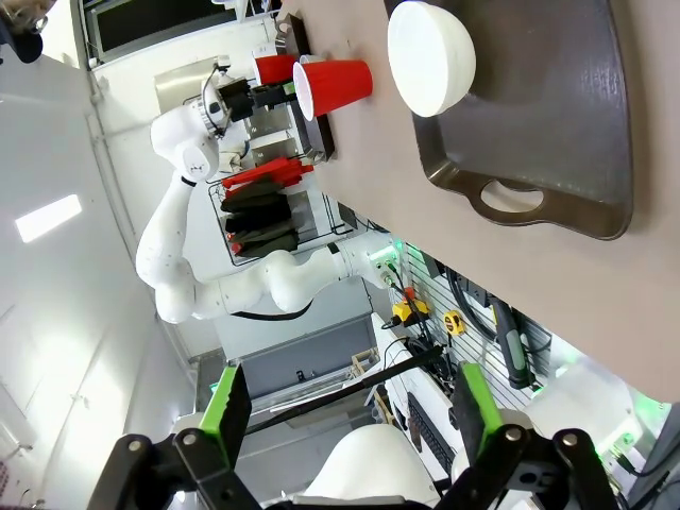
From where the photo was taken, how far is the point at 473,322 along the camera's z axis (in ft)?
2.65

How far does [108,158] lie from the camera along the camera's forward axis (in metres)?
3.34

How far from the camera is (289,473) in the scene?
3824mm

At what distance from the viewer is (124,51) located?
3026mm

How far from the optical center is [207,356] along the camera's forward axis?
178.31 inches

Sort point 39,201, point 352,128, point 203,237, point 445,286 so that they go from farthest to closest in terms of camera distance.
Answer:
point 203,237 > point 39,201 > point 445,286 > point 352,128

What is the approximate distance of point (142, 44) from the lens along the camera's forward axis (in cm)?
305.2

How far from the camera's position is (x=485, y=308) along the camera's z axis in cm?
74.0

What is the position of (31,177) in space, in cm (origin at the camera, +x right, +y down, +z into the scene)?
(-211.8, -57.7, 193.9)

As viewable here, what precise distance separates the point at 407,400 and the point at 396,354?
10.06 inches

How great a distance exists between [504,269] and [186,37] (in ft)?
13.07

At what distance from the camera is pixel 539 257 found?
33.7 cm

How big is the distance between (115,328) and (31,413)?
4.618ft

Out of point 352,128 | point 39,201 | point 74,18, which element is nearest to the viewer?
point 352,128

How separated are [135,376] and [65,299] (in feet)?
3.41

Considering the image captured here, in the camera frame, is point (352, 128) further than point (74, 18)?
No

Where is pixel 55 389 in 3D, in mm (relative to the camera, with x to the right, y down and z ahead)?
(-1715, 746, 1740)

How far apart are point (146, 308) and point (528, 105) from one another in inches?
157.58

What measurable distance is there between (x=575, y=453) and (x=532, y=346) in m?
0.61

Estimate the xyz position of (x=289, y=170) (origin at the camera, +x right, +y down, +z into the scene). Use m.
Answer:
(-0.590, -0.982, 3.970)

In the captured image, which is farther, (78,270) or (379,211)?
(78,270)

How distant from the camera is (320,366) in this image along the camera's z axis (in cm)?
511.7
